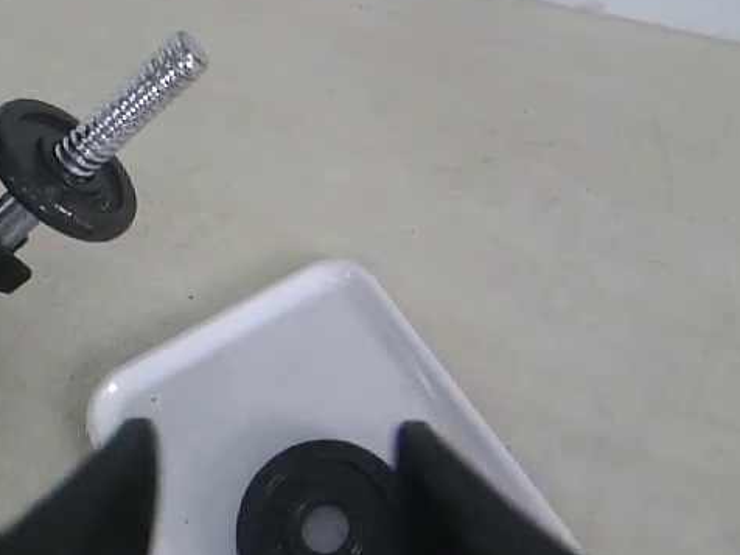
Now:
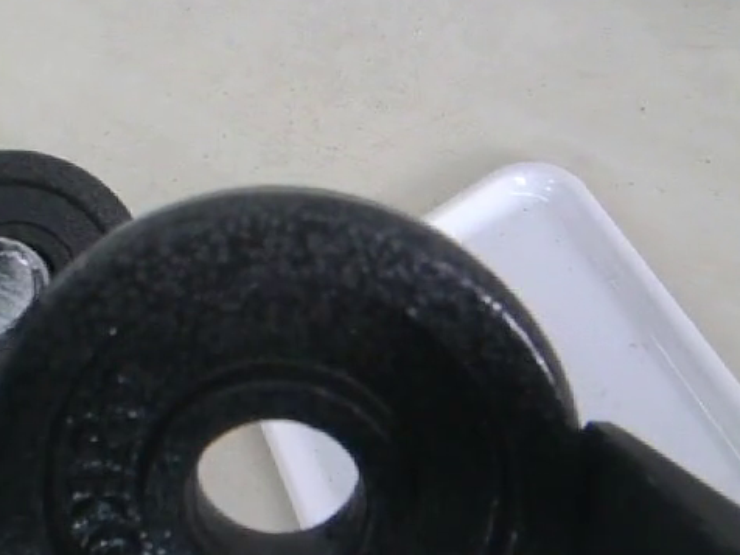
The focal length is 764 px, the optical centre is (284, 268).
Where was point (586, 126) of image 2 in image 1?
[373, 240]
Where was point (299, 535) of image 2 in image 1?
on the gripper
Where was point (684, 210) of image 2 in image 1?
[437, 296]
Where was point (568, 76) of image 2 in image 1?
[361, 207]
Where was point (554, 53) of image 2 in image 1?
[352, 191]
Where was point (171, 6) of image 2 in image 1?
hidden
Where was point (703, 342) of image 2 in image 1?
[450, 381]
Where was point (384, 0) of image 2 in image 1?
[229, 146]
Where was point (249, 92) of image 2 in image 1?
hidden
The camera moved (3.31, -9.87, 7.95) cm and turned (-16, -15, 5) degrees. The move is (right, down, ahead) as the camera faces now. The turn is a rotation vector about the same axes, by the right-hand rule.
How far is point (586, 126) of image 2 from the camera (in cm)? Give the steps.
Match in image 1: (373, 240)
Lens distortion: small
With the camera's turn undone = (373, 240) rotated by (16, 15, -5) degrees = (586, -11)
Disparity in y = -11 − 126 = -137 px
Pixels from centre = -11 − 268 = -279 px
Depth = (focal length × move down − pixels from centre × move ahead) ÷ disparity = (764 × (-9.87) − (-279) × 7.95) ÷ (-137) = (-7540.68 − (-2218.05)) ÷ (-137) = -5322.63 ÷ (-137) = 38.9 cm
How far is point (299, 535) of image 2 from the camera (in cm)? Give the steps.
Match in image 1: it moves with the camera, so can't triangulate
Depth ≈ 8.7 cm
